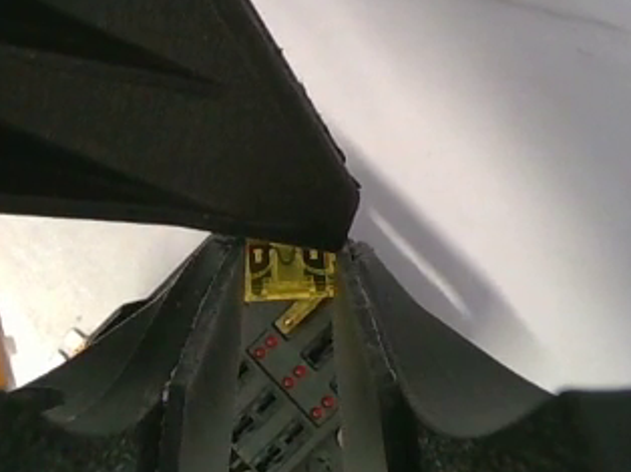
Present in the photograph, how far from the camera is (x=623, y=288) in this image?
0.259m

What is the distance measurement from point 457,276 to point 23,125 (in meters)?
0.177

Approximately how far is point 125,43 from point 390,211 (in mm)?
166

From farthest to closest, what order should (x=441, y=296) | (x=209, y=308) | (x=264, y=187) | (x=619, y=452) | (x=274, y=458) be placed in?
(x=441, y=296), (x=274, y=458), (x=264, y=187), (x=209, y=308), (x=619, y=452)

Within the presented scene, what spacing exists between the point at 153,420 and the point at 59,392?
0.59 inches

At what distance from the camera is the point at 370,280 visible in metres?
0.119

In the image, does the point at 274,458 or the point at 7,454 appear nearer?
the point at 7,454

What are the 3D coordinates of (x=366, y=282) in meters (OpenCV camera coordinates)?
(0.007, 0.007, 0.117)

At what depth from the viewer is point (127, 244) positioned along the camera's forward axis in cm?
28.2

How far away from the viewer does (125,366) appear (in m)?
0.086

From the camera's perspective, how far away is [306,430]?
0.807 feet

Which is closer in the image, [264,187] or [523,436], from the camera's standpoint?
[523,436]

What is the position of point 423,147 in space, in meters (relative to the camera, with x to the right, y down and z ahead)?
(0.037, -0.031, 0.270)

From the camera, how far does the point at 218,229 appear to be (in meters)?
0.131

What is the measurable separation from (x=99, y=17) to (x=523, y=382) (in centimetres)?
7.6

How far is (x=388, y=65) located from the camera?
0.273 metres

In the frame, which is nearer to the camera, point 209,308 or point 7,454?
point 7,454

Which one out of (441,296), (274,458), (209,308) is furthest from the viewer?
(441,296)

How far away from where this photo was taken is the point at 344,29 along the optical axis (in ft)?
0.903

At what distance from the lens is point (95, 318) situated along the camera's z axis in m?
0.282

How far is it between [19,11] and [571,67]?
20.4 cm

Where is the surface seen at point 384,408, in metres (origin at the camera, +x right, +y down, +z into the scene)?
(0.006, 0.016, 0.074)

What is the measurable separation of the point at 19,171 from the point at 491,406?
0.077m
